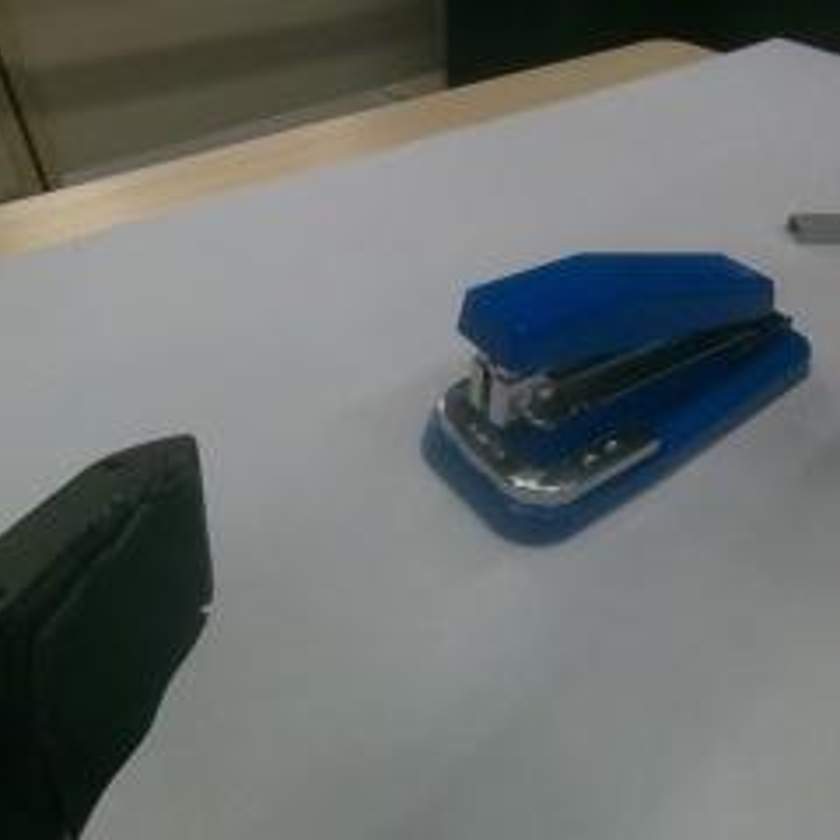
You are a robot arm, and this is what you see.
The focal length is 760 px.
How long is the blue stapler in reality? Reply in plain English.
Somewhere around 0.113 meters.

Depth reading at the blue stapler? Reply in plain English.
The blue stapler sits about 0.222 meters away.

